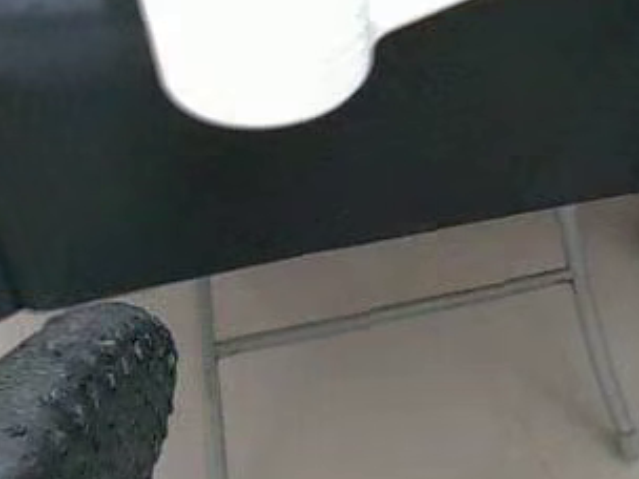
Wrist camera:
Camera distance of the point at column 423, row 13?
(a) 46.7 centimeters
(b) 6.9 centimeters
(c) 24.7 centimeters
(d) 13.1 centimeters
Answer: c
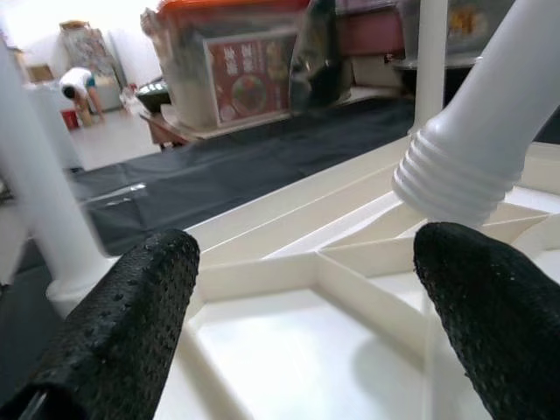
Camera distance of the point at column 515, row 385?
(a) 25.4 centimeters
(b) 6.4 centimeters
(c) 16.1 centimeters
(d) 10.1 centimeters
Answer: b
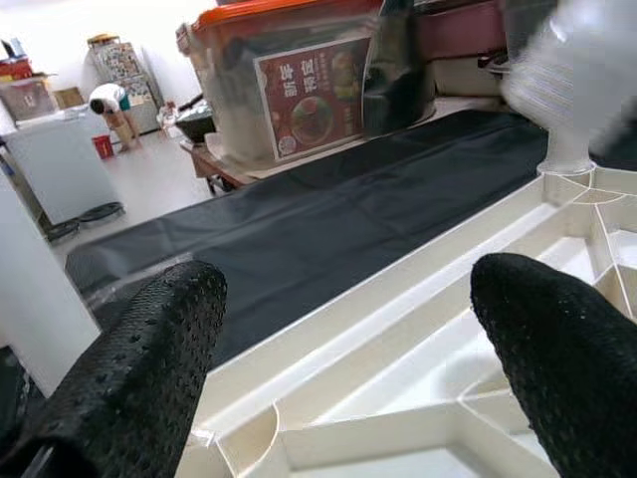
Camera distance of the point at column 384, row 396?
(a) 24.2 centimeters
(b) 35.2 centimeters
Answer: a
